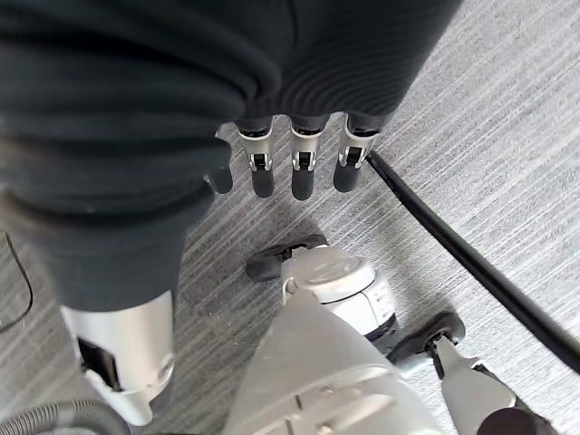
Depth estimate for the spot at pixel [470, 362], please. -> Somewhere near 46.6 cm.
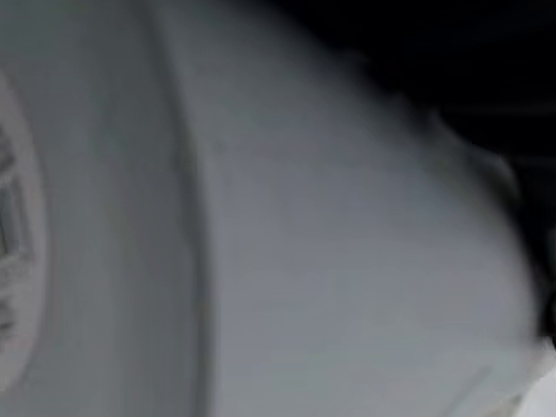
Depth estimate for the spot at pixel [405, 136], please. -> Somewhere near 6.4 cm.
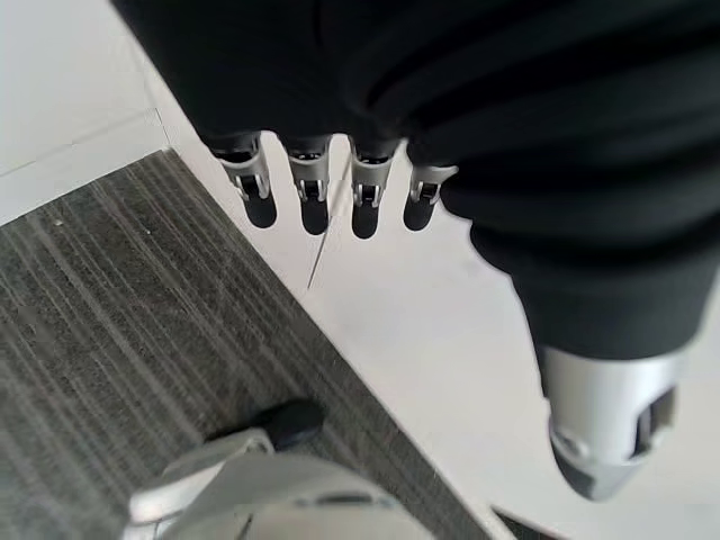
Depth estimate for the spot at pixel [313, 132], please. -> Somewhere near 8.1 cm.
